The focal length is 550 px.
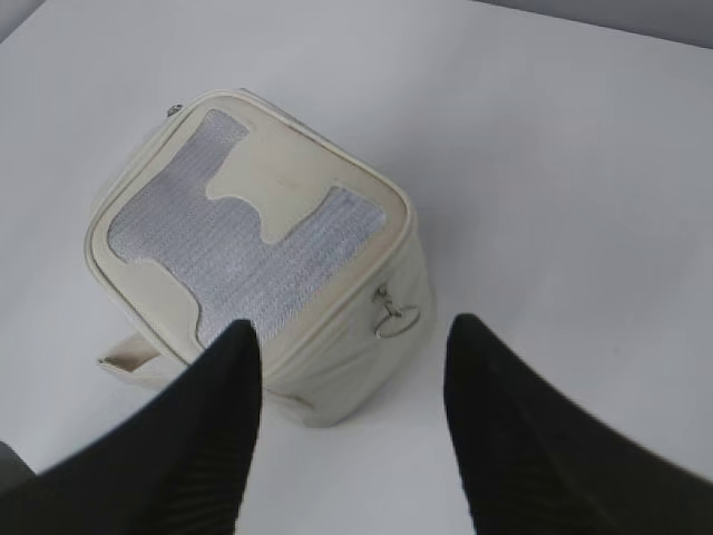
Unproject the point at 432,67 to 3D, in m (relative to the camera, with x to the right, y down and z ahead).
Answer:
(0.062, -0.152, 0.463)

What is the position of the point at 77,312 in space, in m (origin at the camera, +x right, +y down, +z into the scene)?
(-0.225, 0.052, 0.441)

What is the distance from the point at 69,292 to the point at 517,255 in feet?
1.168

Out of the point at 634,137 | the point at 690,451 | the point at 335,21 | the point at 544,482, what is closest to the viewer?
the point at 544,482

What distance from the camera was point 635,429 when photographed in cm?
30.0

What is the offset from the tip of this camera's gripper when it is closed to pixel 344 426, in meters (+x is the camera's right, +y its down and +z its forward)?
(-0.008, 0.086, 0.221)

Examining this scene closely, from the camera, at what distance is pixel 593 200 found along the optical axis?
369mm

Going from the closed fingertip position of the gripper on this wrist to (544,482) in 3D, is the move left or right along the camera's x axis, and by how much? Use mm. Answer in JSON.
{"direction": "right", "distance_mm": 23}

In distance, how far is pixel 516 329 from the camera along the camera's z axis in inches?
13.46

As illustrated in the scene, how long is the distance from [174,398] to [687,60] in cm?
44.3

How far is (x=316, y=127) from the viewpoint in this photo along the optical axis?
46.6cm

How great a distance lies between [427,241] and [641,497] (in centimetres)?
32.9

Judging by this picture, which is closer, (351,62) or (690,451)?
(690,451)

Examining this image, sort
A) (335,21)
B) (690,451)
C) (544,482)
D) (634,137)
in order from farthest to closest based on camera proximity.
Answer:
(335,21) → (634,137) → (690,451) → (544,482)

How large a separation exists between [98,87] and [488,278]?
1.479 ft

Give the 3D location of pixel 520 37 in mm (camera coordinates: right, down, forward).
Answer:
(133, -173, 453)

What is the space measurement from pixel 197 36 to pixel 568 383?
1.578 feet

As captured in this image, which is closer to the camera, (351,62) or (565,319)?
(565,319)

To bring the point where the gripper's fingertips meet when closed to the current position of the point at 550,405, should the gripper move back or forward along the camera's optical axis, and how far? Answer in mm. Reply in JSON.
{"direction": "back", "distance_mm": 38}

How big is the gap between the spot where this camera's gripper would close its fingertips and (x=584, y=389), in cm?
24.1

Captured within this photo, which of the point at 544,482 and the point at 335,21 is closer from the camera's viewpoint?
the point at 544,482

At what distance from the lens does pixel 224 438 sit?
3.66 inches

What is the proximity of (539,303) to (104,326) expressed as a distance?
1.062ft

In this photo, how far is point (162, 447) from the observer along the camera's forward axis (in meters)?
0.073

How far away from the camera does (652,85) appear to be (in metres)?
0.399

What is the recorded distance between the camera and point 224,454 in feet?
0.305

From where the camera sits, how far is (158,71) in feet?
1.825
